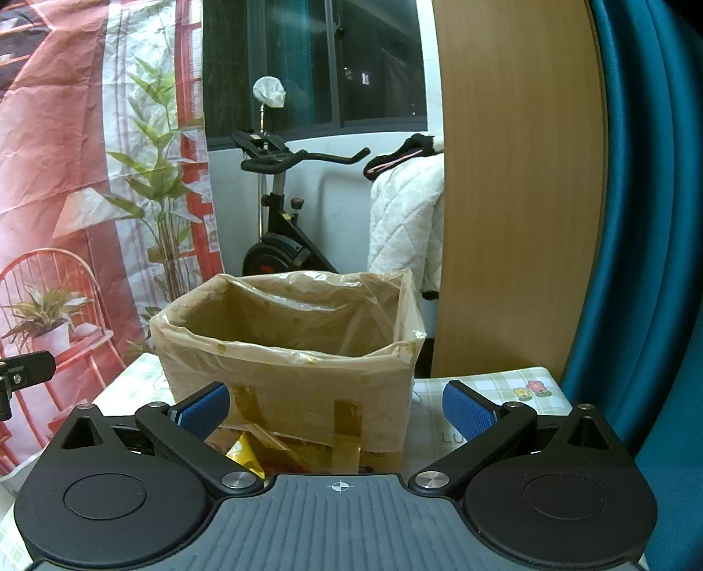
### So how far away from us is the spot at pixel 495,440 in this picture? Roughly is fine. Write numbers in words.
seven centimetres

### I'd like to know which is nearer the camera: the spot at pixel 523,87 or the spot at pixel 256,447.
the spot at pixel 256,447

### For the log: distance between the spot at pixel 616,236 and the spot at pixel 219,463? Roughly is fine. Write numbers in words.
sixty-three centimetres

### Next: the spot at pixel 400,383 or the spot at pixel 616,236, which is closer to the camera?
the spot at pixel 400,383

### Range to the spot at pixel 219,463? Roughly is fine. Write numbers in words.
six centimetres

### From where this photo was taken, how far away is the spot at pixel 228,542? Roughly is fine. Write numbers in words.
four centimetres

